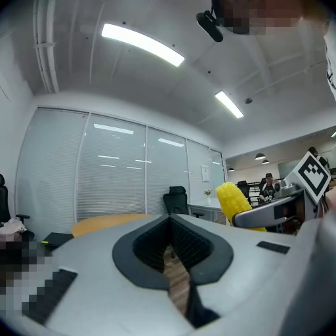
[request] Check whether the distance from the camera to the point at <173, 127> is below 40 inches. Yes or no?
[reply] No
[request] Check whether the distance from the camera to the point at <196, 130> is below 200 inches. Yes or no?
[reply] Yes
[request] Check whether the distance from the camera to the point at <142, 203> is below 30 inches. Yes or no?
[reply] No
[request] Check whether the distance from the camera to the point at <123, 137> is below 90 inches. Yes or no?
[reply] Yes
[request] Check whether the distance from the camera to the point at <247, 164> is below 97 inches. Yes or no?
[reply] No
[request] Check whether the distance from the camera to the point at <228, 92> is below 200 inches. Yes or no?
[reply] Yes
